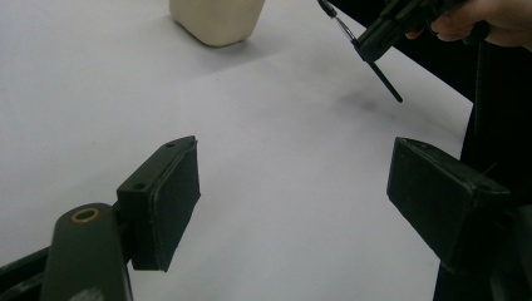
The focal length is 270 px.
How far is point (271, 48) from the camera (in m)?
0.355
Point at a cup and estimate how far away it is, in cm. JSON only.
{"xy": [216, 19], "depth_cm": 27.6}
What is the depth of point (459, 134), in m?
0.404
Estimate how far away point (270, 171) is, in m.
0.227
